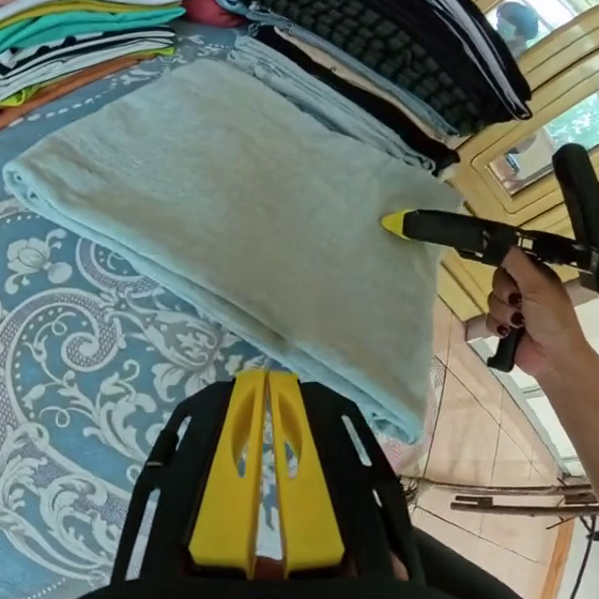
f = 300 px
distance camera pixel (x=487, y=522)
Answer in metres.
1.282
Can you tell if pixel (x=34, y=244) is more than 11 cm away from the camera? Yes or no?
Yes
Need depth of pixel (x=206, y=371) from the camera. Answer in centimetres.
23.9
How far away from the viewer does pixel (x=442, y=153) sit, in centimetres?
45.5
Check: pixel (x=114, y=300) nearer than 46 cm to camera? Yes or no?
Yes
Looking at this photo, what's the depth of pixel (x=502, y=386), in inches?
69.5
